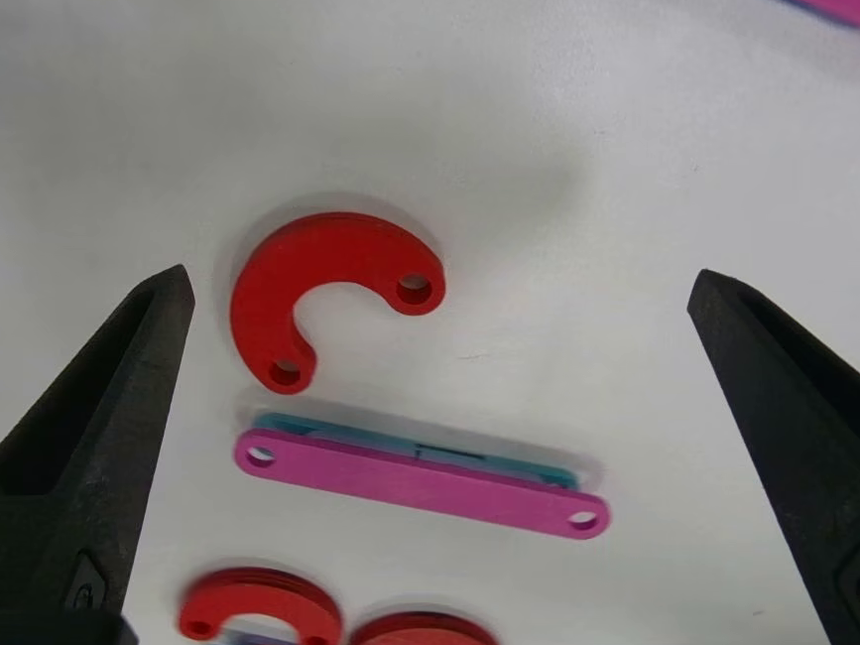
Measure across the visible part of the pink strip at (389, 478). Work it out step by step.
Physical span ≈ 13.1 cm
Edge pixels: (235, 447), (609, 522)
Span in the image = √((609 − 235)² + (522 − 447)²) = 381 px
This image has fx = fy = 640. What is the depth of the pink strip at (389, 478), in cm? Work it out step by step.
Depth = focal length × physical span / span in the image = 640 × 13.1 / 381 = 22.0 cm
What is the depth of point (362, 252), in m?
0.179
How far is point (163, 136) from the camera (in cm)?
17.2
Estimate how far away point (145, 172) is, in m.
0.177
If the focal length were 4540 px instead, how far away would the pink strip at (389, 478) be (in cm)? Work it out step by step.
Depth = focal length × physical span / span in the image = 4540 × 13.1 / 381 = 156.1 cm
